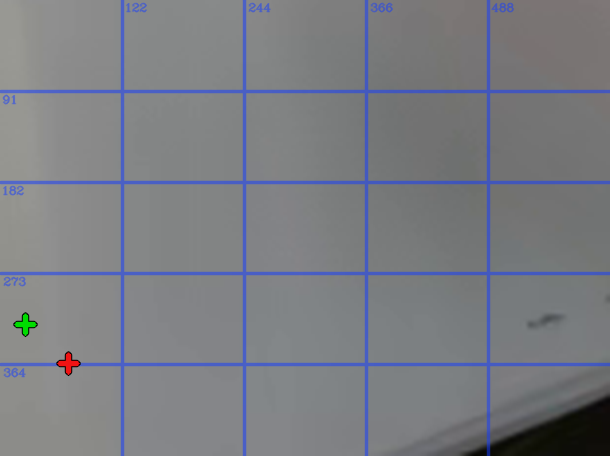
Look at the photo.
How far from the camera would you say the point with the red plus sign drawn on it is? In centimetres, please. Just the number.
31.8
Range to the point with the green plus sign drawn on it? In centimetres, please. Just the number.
33.2
